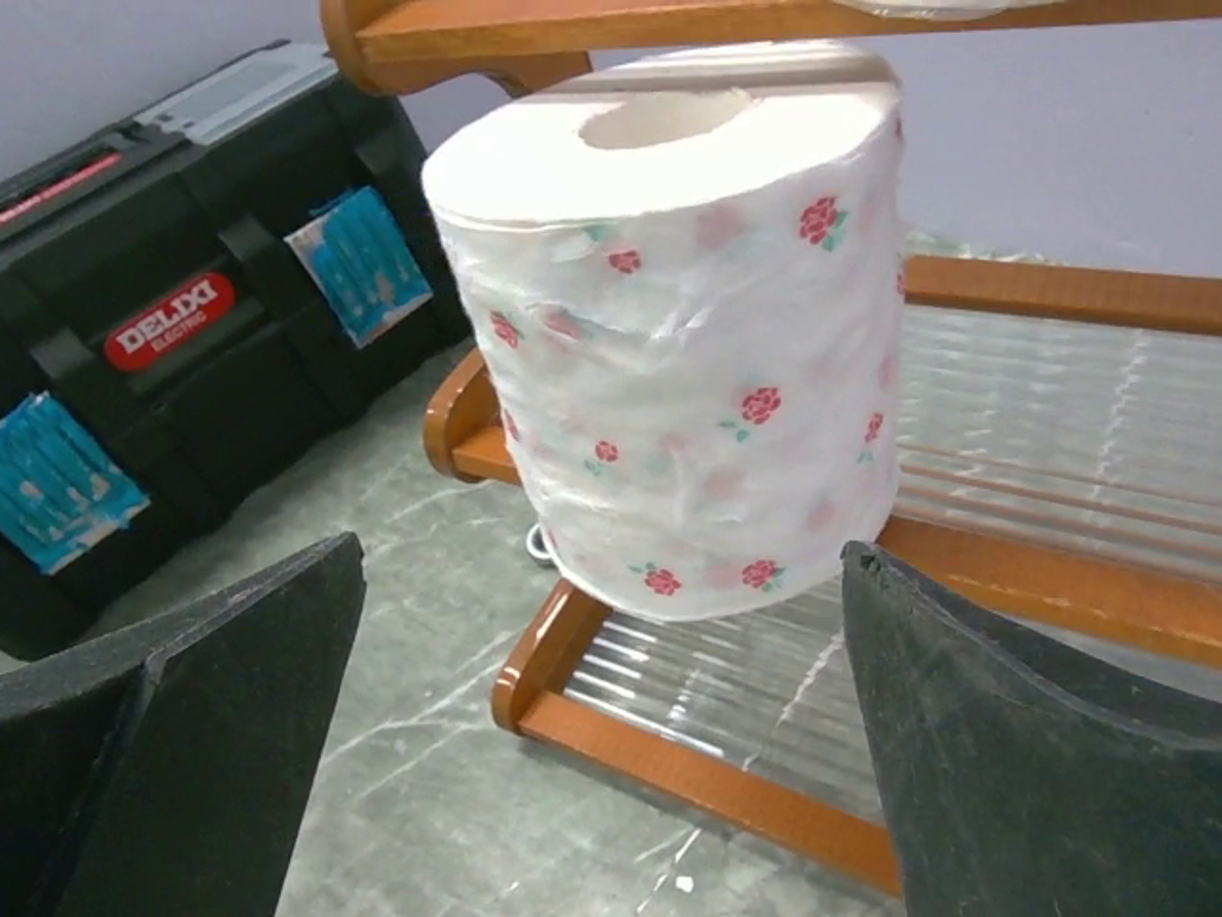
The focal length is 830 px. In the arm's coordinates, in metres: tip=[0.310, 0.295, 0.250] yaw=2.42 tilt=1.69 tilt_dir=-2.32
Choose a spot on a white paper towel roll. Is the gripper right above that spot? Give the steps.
White paper towel roll: pixel (671, 230)
Going straight down, the gripper lands: below the picture
Error right in the picture ~ 0.023 m
Error up in the picture ~ 0.045 m
Picture right, in the arm's axes = (cos(yaw), sin(yaw)) = (cos(2.42), sin(2.42)) = (-0.751, 0.661)
Picture up, in the arm's axes = (-sin(yaw), cos(yaw)) = (-0.661, -0.751)
Move = error right * picture right + error up * picture up = 0.023 * (-0.751, 0.661) + 0.045 * (-0.661, -0.751) = (-0.047, -0.019) m
New position = tip + move = (0.310, 0.295) + (-0.047, -0.019) = (0.263, 0.276) m
Distance to move = sqrt((-0.047)**2 + (-0.019)**2) = 0.051 m
Lined up (within 0.02 m)? 0.051 >= 0.02, so no
